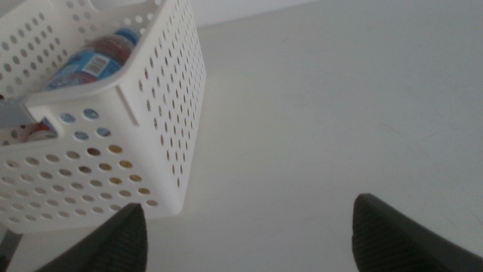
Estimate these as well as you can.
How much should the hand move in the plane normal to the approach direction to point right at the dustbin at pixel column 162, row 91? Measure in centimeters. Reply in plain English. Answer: The sideways and vertical offset from the gripper's axis to the dustbin at pixel column 162, row 91 is 6.4 centimeters left and 0.7 centimeters up.
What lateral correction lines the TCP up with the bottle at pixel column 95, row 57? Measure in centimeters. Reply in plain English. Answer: The lateral offset of the bottle at pixel column 95, row 57 from the gripper fingertips is 14.1 centimeters left.
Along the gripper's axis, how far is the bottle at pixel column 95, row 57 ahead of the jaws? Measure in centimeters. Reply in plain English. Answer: Projected onto the approach axis, the distance from the fingertips to the bottle at pixel column 95, row 57 comes to 23.1 centimeters.
